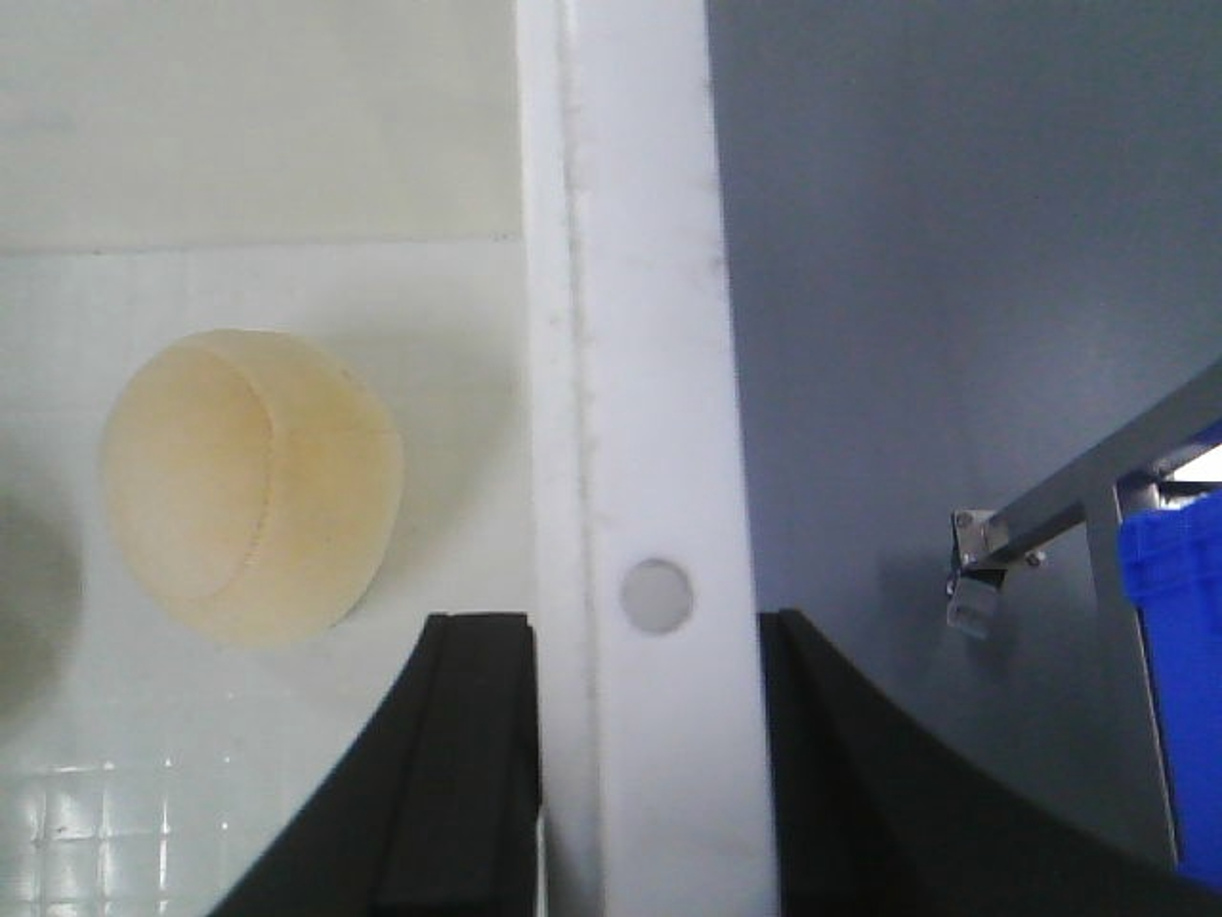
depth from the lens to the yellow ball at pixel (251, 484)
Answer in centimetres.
I'd say 25.4 centimetres.
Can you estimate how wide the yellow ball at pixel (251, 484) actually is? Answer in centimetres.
Best guess: 8.8 centimetres.
